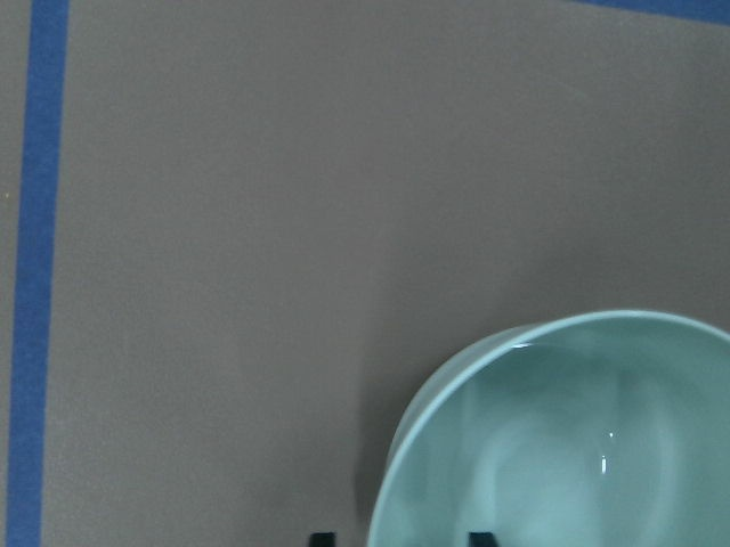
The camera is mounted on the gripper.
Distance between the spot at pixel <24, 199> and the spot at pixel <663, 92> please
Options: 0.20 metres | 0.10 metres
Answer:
0.20 metres
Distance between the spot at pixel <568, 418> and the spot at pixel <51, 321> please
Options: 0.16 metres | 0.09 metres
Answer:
0.16 metres
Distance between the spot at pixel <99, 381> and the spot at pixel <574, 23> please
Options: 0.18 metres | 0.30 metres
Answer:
0.18 metres
